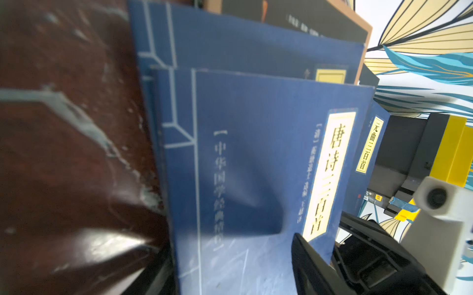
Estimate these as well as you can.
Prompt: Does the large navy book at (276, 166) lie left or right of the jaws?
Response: right

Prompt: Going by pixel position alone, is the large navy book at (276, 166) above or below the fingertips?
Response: above

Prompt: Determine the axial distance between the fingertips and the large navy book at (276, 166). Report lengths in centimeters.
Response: 0.8

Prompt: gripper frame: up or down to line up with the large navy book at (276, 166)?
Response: up

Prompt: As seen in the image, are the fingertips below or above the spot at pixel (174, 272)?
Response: above

